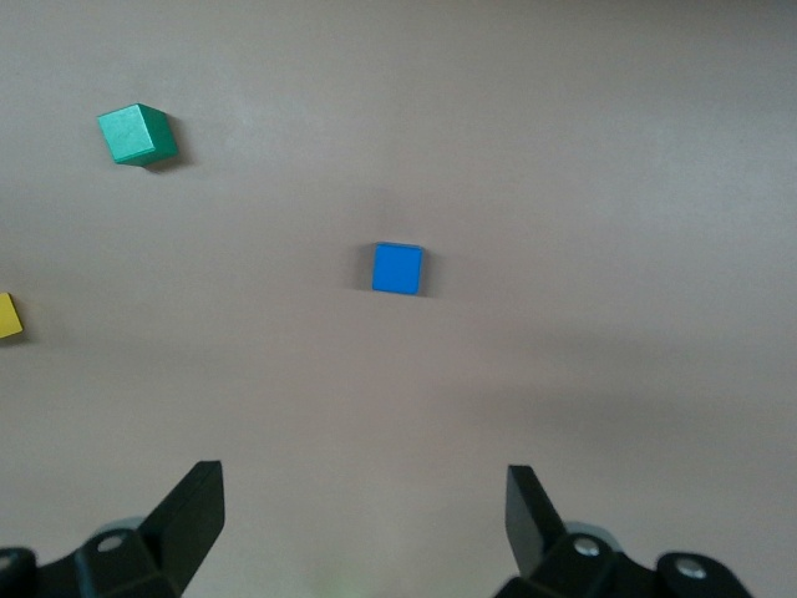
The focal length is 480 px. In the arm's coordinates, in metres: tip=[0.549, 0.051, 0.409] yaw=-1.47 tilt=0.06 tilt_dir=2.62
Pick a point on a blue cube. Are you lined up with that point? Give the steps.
Blue cube: pixel (399, 268)
Where the gripper would land: (402, 292)
Error right in the image ≈ -0.003 m
Error up in the image ≈ 0.034 m
Image right, in the arm's axes = (cos(yaw), sin(yaw)) = (cos(-1.47), sin(-1.47)) = (0.101, -0.995)
Image up, in the arm's axes = (-sin(yaw), cos(yaw)) = (0.995, 0.101)
Move = error right * image right + error up * image up = -0.003 * (0.101, -0.995) + 0.034 * (0.995, 0.101) = (0.034, 0.006) m
Goal = tip + move = (0.549, 0.051) + (0.034, 0.006) = (0.583, 0.057) m
Distance to move = sqrt(0.034^2 + 0.006^2) = 0.035 m
Lined up (within 0.02 m)? 0.035 >= 0.02, so no
